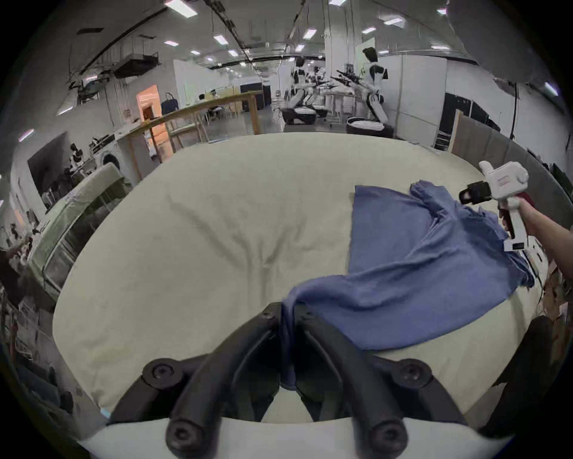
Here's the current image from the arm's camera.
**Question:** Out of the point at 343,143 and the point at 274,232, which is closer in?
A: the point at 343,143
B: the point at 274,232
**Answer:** B: the point at 274,232

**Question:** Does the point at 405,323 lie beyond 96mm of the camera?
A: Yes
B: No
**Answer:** A: Yes

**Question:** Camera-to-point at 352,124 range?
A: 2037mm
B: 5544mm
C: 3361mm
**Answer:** A: 2037mm

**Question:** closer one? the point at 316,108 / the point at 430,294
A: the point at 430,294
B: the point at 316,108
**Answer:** A: the point at 430,294

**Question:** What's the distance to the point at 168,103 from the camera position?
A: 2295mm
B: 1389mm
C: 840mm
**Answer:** B: 1389mm

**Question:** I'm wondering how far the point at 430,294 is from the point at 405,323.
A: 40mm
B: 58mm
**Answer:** B: 58mm

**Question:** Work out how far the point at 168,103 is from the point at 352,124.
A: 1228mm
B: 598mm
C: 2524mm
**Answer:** C: 2524mm

